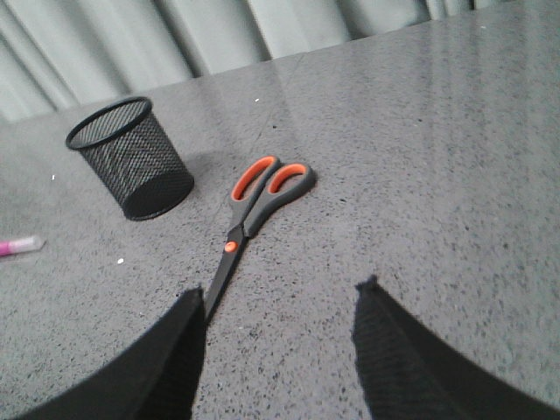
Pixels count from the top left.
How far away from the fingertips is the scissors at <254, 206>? 0.267 m.
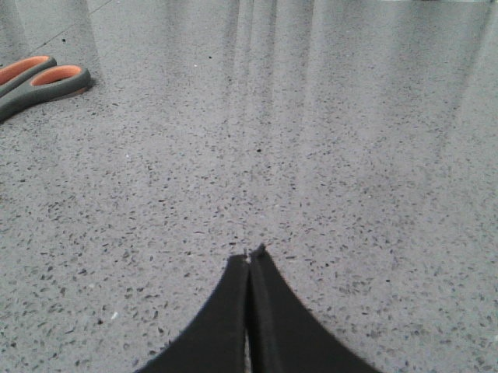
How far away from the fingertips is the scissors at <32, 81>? 0.285 m.
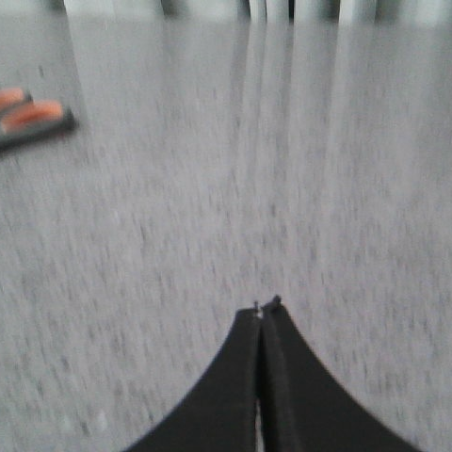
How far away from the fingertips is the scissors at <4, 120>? 0.293 m.
